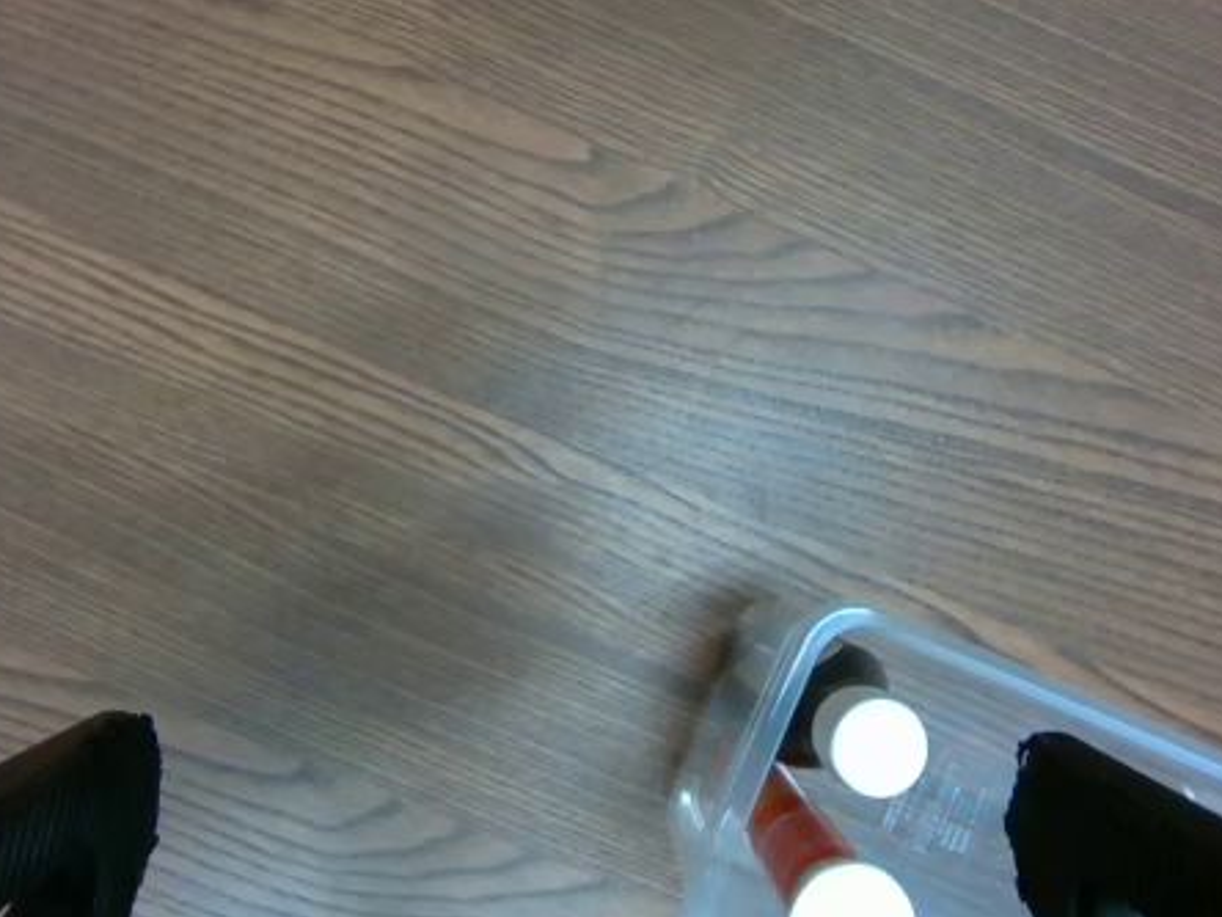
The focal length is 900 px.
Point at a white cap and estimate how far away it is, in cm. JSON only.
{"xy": [868, 731], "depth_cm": 26.4}
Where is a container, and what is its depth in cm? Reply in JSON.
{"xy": [928, 833], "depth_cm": 38.2}
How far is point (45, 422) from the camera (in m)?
0.358
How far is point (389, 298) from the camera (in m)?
0.370
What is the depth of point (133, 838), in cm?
9.2
